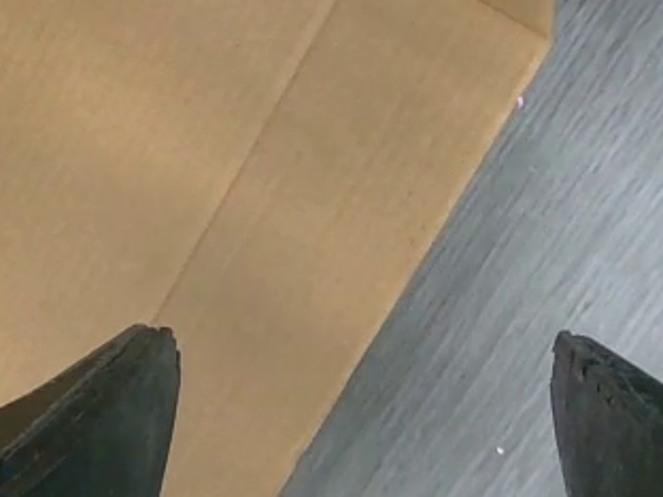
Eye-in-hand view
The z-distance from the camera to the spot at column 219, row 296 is 8.8 inches.
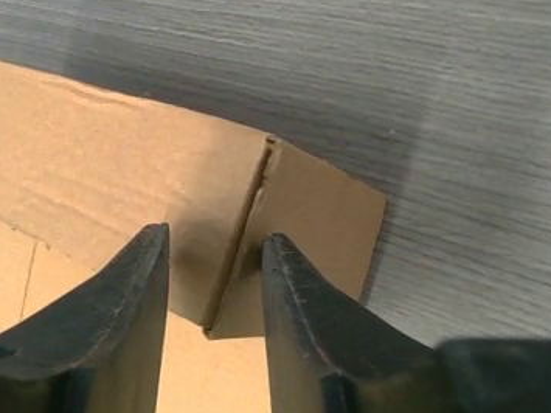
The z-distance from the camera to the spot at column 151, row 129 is 6.4 inches.
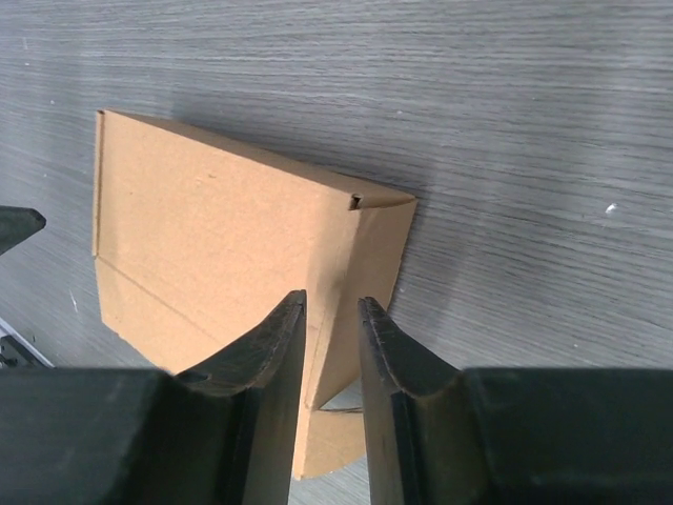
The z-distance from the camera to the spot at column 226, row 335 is 7.7 inches.
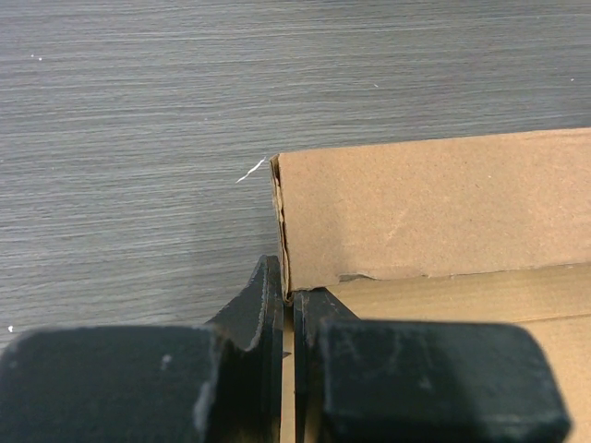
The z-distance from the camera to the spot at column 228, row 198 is 8.8 inches.
